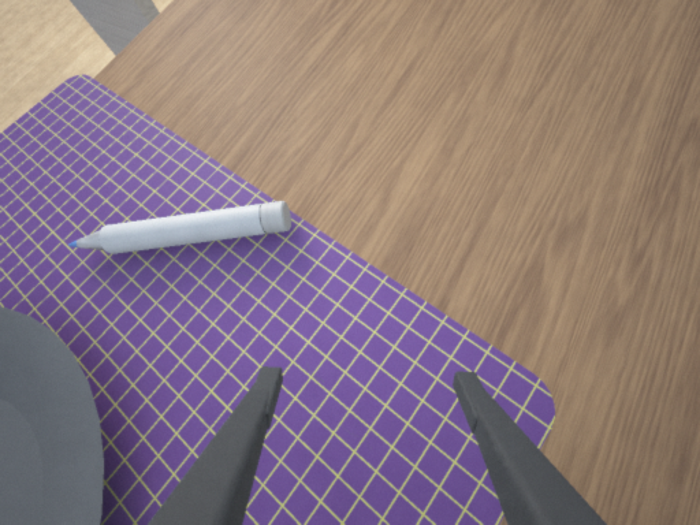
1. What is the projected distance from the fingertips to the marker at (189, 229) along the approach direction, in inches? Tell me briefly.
To be level with the marker at (189, 229), the gripper must still advance 3.1 in.
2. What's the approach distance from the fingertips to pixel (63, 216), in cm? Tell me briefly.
Depth-wise, along the approach, pixel (63, 216) lies in front of the fingers by 11.9 cm.
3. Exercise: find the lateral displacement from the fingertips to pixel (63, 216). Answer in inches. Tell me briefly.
Laterally, pixel (63, 216) lies away from the gripper tips by 8.5 in left.
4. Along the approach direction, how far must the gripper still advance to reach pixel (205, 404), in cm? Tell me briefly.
Pixel (205, 404) lies ahead of the gripper tips, along the gripper axis, by 2.5 cm.
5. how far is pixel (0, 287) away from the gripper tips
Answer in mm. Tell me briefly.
Measured from the fingertips, pixel (0, 287) is 259 mm away.
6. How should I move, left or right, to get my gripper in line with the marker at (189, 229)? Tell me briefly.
Relative to the gripper, the marker at (189, 229) is on the left.
